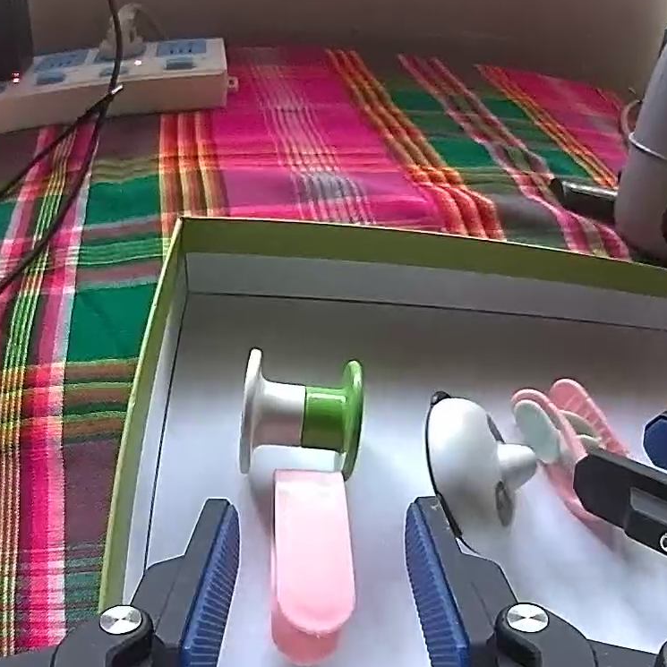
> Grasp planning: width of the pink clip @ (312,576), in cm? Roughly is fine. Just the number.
2
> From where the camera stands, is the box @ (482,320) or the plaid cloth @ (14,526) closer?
plaid cloth
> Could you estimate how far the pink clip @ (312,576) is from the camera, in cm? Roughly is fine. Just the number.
12
